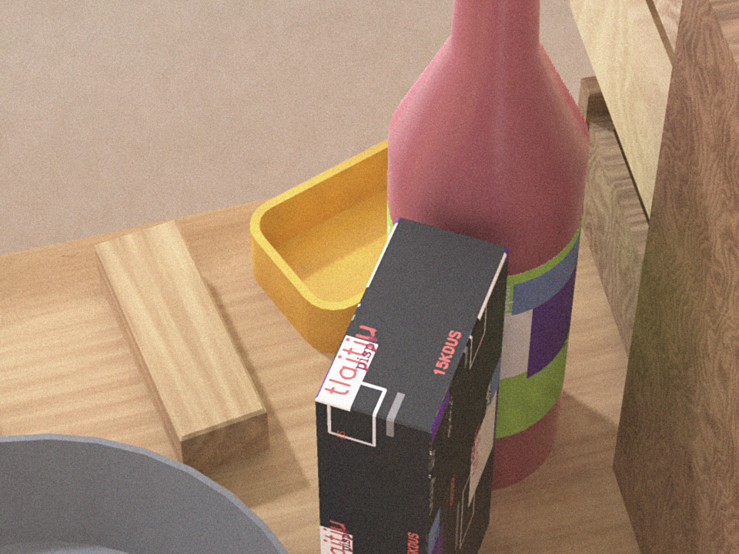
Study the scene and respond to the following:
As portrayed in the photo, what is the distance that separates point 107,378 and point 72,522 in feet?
0.277

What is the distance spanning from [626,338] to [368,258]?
0.427 ft

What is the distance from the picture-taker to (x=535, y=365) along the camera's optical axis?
0.911 meters

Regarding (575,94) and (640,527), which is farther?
(575,94)

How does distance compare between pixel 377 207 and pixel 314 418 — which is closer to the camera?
pixel 314 418

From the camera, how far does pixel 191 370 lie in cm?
97.5

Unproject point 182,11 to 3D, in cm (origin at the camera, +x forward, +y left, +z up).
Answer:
(120.1, 10.0, 14.1)

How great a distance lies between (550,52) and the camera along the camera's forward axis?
1308 mm

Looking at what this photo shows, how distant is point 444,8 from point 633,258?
332 millimetres

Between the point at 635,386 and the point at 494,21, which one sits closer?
the point at 494,21

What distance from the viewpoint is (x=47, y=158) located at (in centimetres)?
126.1

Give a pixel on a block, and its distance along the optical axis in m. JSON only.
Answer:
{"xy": [182, 348], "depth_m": 0.982}

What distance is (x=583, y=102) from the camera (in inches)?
39.25

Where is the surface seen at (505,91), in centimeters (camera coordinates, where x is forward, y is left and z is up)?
(80.3, -4.8, 6.6)

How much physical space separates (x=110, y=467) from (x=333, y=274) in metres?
0.161

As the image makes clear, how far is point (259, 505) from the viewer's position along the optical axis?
0.969 meters

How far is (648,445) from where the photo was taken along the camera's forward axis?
90.8cm

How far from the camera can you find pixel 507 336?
2.907 feet
